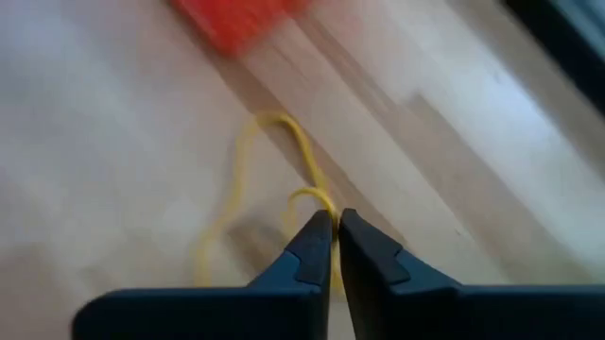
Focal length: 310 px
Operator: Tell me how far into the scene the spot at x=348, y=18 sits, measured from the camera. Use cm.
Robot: Approximately 14.8 cm.
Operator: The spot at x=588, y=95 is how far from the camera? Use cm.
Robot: It's about 15.8 cm away.
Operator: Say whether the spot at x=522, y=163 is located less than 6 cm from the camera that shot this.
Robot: no
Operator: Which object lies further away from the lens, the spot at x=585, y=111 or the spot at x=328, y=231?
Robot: The spot at x=585, y=111 is farther.
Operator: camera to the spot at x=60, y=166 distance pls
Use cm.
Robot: The camera is 12.1 cm from the spot at x=60, y=166.
